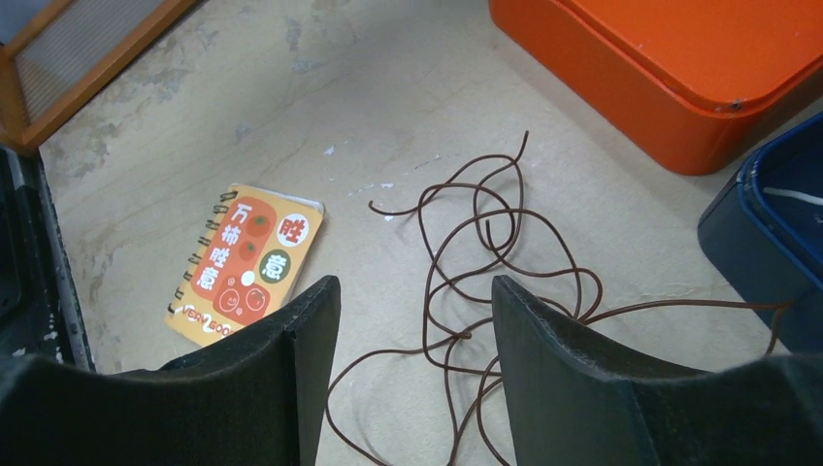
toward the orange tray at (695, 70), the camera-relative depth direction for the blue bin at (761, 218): farther
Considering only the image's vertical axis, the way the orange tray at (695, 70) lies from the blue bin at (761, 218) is up.
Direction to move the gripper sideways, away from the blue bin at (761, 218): left.
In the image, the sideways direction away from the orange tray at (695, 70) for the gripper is left.
